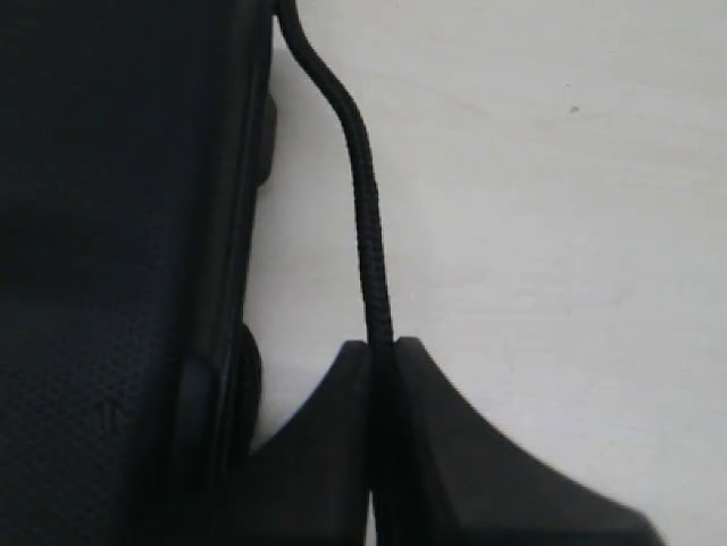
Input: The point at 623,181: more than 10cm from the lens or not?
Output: Yep.
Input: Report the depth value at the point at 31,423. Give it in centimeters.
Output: Maybe 9cm.
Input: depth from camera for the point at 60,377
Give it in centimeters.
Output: The point at 60,377 sits about 10cm away.
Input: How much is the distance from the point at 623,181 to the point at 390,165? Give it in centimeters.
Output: 8cm or so.
